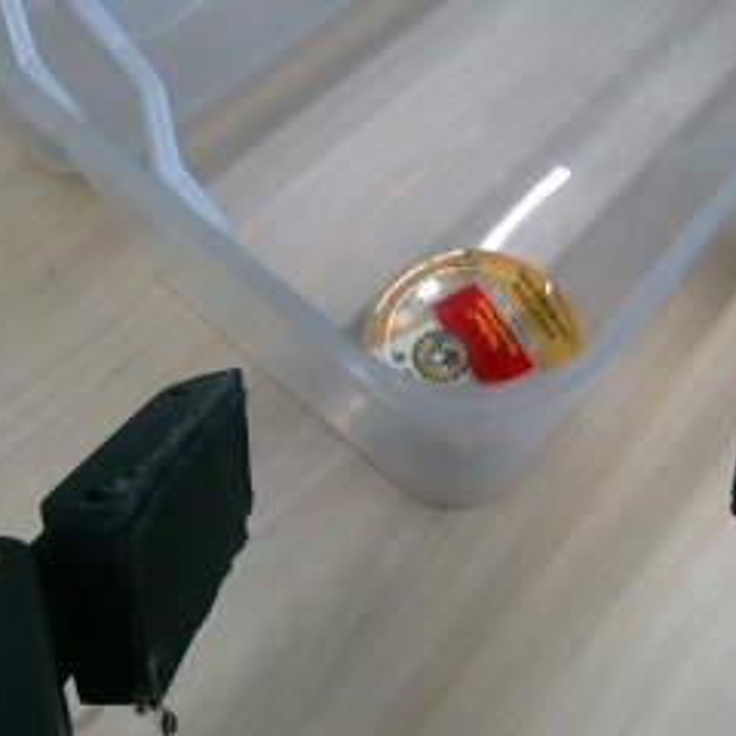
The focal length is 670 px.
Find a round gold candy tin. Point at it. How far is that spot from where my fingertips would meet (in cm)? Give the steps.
Where the fingertips would meet: pixel (492, 412), depth ≈ 11.4 cm
Round gold candy tin: pixel (473, 323), depth ≈ 21.9 cm
Forward = object depth − fingertip depth = 21.9 − 11.4 = 10.5 cm
Right of the fingertips ≈ 0.3 cm
Down from the fingertips ≈ -2.2 cm
Straight-line distance = √(forward² + right² + down²) = √(10.5² + 0.3² + (-2.2)²) = 10.7 cm
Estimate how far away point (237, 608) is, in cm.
20.5
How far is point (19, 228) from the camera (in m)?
0.26
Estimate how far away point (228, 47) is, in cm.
30.6
